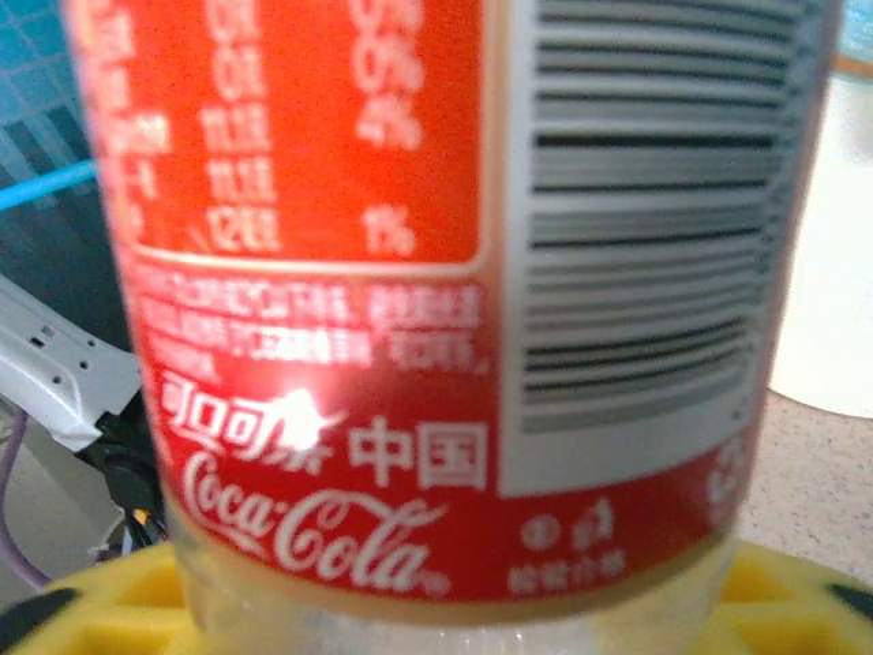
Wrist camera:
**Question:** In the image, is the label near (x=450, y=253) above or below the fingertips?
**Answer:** Above

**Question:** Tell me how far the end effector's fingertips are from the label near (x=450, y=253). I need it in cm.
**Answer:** Roughly 6.1 cm

